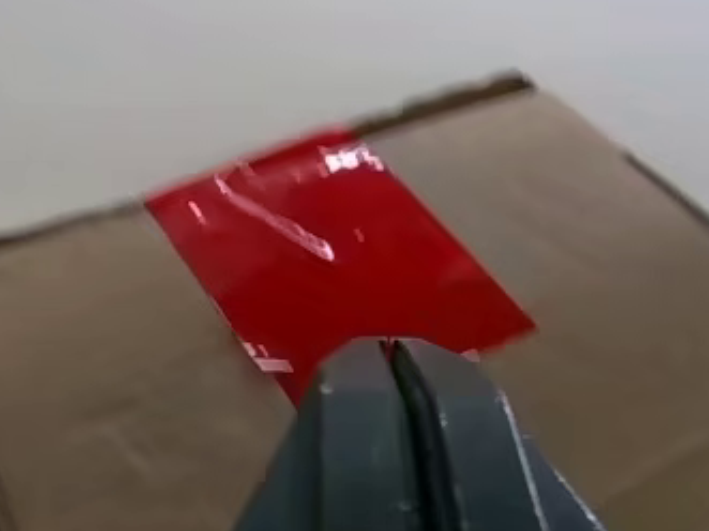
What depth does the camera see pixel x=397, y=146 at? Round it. approx. 0.15 metres
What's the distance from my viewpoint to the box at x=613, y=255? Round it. approx. 0.14 metres
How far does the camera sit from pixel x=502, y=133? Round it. approx. 0.16 metres
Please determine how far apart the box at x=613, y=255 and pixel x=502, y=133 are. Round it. approx. 0.03 metres
